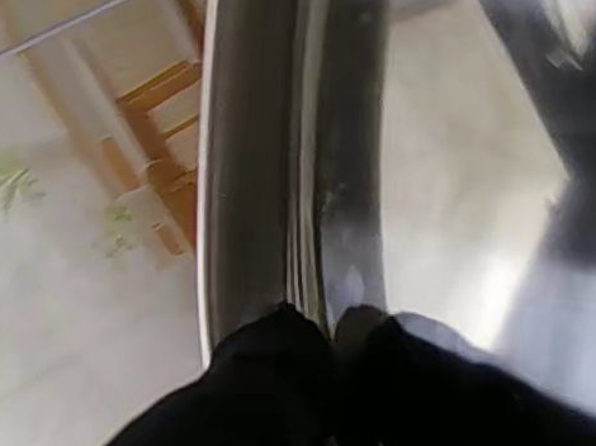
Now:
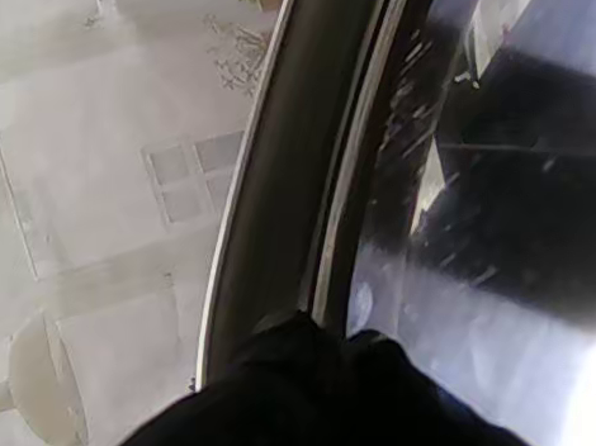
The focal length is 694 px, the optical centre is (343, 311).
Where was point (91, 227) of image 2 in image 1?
out of view
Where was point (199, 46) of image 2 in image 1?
out of view
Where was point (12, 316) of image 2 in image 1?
out of view
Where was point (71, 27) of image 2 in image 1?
out of view
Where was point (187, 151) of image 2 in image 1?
out of view
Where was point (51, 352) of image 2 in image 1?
out of view
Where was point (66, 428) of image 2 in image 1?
out of view
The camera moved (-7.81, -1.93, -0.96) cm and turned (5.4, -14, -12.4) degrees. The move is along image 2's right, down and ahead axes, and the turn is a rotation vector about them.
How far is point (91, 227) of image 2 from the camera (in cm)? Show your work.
Match in image 1: out of view, so can't triangulate
Estimated depth ≈ 73.9 cm
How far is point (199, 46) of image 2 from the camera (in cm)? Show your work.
Match in image 1: out of view, so can't triangulate
Estimated depth ≈ 77.5 cm
